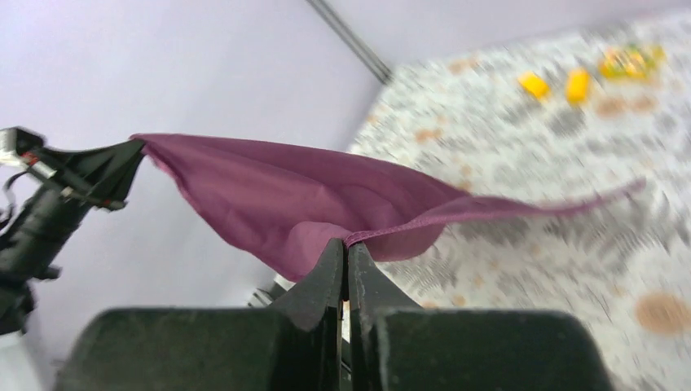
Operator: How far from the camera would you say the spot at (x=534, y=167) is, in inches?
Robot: 22.4
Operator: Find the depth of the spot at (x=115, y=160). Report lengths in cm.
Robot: 42.8
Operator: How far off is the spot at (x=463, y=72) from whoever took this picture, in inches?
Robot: 32.2
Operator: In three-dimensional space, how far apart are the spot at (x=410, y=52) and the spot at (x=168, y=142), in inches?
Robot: 29.5
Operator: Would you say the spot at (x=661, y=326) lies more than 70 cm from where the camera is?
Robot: No
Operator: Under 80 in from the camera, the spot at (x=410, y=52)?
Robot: Yes
